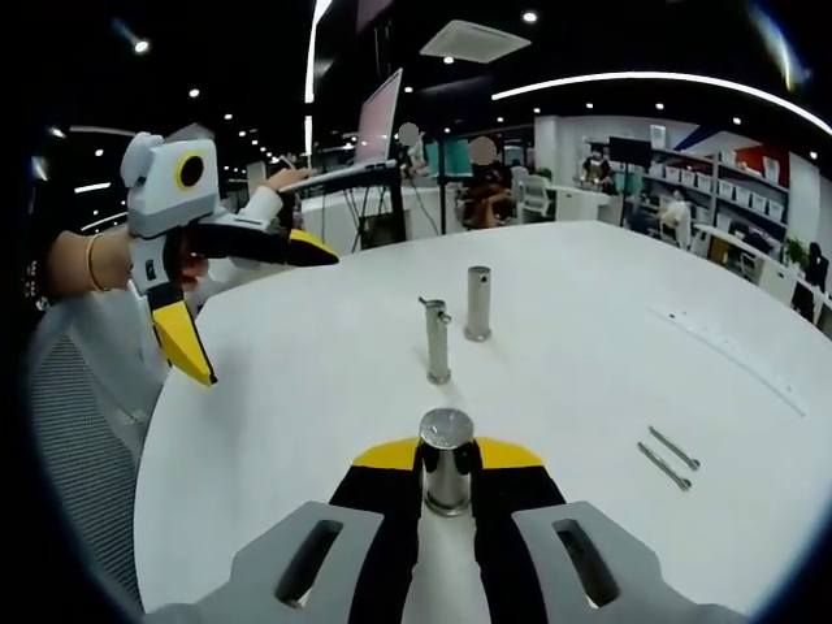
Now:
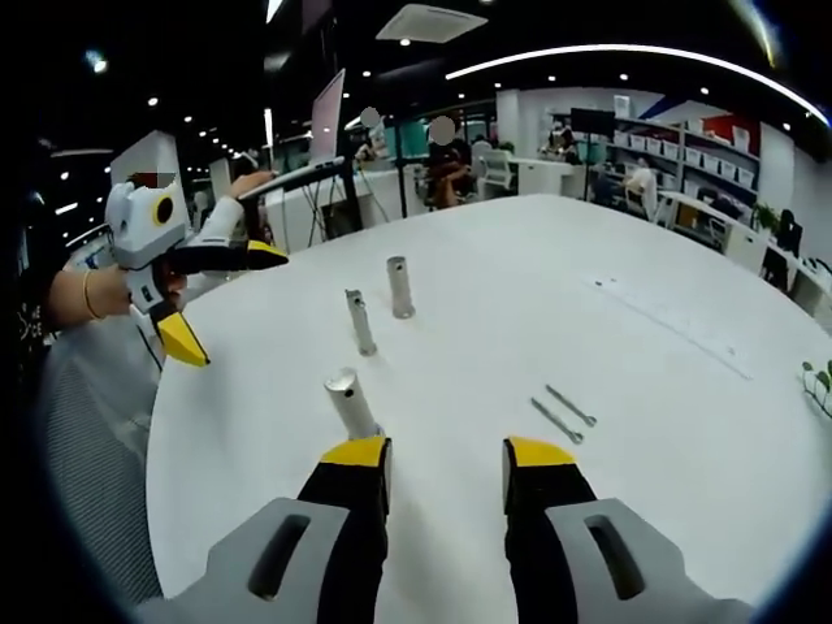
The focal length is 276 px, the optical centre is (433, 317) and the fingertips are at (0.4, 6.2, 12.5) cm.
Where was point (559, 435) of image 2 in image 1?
[668, 481]
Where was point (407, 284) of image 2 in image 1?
[488, 300]
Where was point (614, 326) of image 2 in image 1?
[695, 362]
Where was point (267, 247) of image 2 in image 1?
[312, 240]
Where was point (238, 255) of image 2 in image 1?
[276, 244]
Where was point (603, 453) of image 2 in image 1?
[707, 499]
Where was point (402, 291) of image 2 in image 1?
[480, 309]
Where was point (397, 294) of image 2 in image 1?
[473, 311]
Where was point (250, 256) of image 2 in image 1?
[291, 247]
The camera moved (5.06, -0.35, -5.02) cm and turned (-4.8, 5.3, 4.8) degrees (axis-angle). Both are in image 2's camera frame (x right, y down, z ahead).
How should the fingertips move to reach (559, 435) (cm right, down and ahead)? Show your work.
In image 1: (668, 481)
Lens distortion: too large to triangulate
Depth: about 16.8 cm
Right of the camera: about 8.9 cm
Down from the camera: about 8.3 cm
From the fingertips = (right, down, depth) - fingertips = (8.9, 8.3, 16.8) - (0.4, 6.2, 12.5) = (8.5, 2.1, 4.3) cm
Between the fingers? no
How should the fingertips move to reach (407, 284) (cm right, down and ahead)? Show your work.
In image 1: (488, 300)
Lens distortion: small
Without the rotation = (488, 300) rotated by (4.8, -5.3, -4.8) degrees = (460, 274)
Shift in x = 460 - 407 = 53 px
Pixels from centre = 460 - 433 = 27 px
Depth = (focal length * move right - pixels from centre * move ahead) / shift = (276 * 5.06 - 27 * (-5.02)) / 53 = (1396.56 - (-135.54)) / 53 = 1532.1 / 53 = 28.9 cm
Right of the camera = (x - centre x) * depth / focal length = (407 - 433) * 28.9 / 276 = -2.7 cm
Down from the camera = (y - centre y) * depth / focal length = (284 - 317) * 28.9 / 276 = -3.5 cm
From the fingertips = (right, down, depth) - fingertips = (-2.7, -3.5, 28.9) - (0.4, 6.2, 12.5) = (-3.1, -9.7, 16.4) cm
Between the fingers? no
